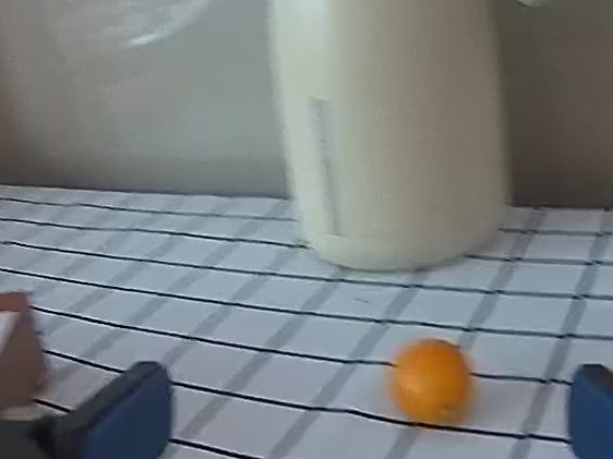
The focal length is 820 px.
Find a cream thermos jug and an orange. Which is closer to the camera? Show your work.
Cream thermos jug: at (382, 32), depth ≈ 42.8 cm
Orange: at (431, 371), depth ≈ 31.9 cm
Depths: 31.9 < 42.8
Answer: orange
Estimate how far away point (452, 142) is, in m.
0.453
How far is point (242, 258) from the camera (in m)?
0.513
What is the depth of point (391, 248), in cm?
46.1
